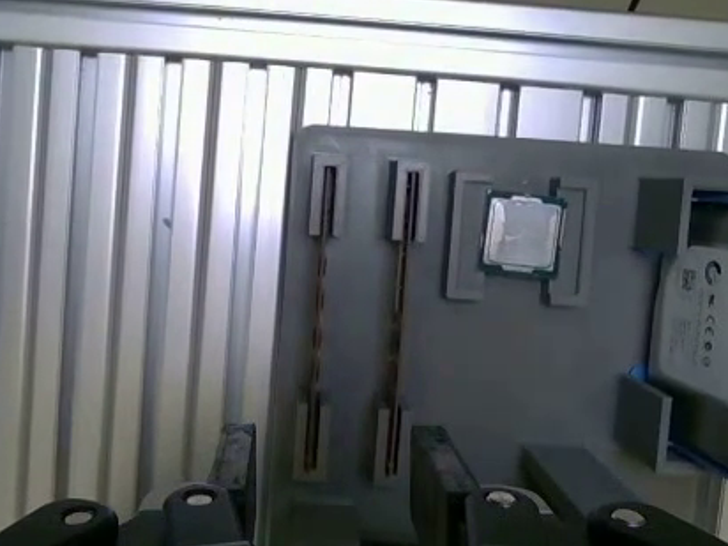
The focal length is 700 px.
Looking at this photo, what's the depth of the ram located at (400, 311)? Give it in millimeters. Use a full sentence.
The range from the camera to the ram located at (400, 311) is 326 mm.
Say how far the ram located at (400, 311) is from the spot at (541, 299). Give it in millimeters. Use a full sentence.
Taking depth into account, the ram located at (400, 311) and the spot at (541, 299) are 67 mm apart.
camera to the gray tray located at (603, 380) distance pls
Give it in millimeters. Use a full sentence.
Along the camera's viewing axis, the gray tray located at (603, 380) is 345 mm out.
